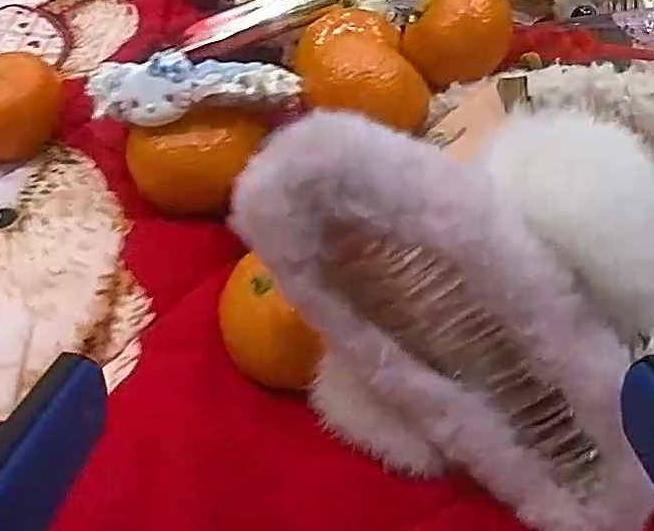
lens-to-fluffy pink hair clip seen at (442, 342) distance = 0.118m.
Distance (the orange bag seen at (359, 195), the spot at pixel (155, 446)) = No orange bag visible.
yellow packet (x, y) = Not in frame.
